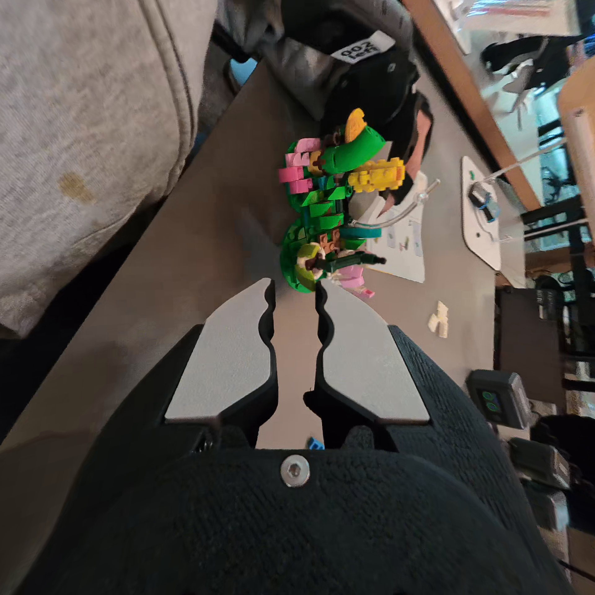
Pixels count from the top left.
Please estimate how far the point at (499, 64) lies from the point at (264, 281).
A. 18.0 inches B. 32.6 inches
B
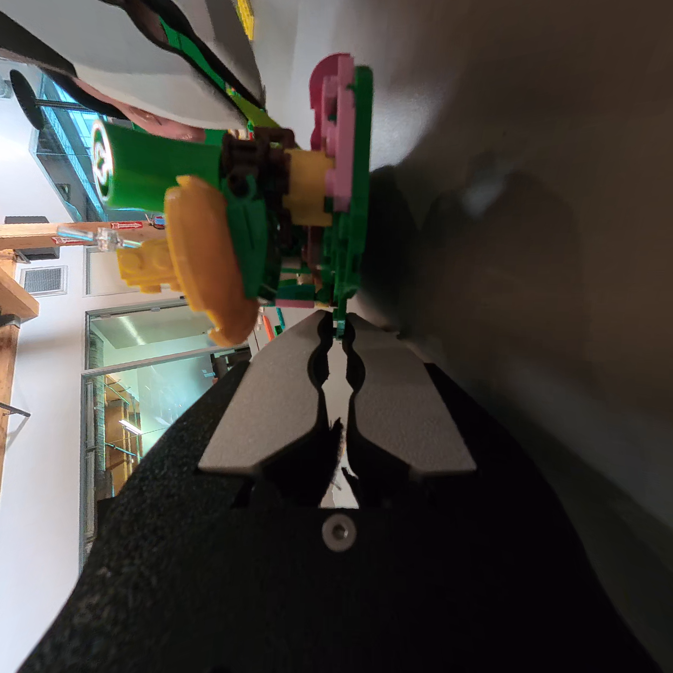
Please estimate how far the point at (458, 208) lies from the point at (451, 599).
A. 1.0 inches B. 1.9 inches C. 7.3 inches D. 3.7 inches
D
